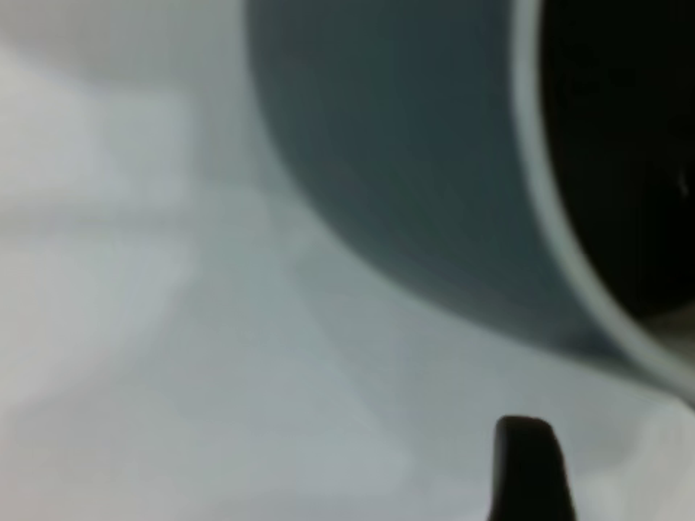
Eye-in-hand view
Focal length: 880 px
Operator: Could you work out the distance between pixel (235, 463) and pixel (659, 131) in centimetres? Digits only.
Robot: 11.5
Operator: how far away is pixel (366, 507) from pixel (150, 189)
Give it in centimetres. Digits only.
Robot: 8.5
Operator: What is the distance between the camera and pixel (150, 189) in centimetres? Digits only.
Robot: 16.0
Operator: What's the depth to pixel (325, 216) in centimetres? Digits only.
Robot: 17.3
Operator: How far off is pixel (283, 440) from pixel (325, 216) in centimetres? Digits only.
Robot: 4.8
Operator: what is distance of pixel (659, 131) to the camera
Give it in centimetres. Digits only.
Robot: 19.1
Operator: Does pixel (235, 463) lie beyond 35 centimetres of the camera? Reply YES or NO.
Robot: NO.
